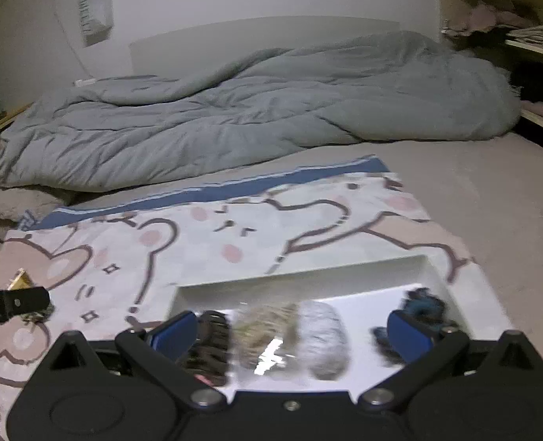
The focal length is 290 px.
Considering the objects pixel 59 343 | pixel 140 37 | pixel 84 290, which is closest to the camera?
pixel 59 343

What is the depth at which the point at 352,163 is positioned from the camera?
653 mm

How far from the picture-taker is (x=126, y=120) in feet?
2.595

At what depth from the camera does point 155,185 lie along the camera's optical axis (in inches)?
28.64

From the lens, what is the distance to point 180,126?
757 mm

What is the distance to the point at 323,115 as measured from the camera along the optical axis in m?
0.732

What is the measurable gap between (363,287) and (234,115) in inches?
23.24

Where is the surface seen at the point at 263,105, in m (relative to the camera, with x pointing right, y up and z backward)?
(-0.025, 0.312, -0.755)

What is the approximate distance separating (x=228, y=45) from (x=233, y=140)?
23.57 inches

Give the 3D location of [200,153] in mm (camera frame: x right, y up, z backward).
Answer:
(-181, 172, -722)

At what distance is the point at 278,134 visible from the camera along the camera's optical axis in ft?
2.407

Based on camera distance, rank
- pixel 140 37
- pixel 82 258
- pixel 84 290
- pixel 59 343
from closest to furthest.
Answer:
pixel 59 343 → pixel 84 290 → pixel 82 258 → pixel 140 37

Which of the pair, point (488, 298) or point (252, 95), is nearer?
point (488, 298)

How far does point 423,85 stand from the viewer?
31.38 inches

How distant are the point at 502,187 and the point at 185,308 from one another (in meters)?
0.692

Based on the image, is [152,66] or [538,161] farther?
[152,66]

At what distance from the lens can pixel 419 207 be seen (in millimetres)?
472

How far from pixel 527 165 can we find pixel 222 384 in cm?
89.1

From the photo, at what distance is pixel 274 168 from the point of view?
691 mm

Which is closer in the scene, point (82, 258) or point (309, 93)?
point (82, 258)

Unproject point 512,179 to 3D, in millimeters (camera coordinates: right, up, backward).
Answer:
(589, 116, -540)

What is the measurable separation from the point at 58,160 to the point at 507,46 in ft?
5.230

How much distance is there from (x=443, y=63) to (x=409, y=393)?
1.169 m
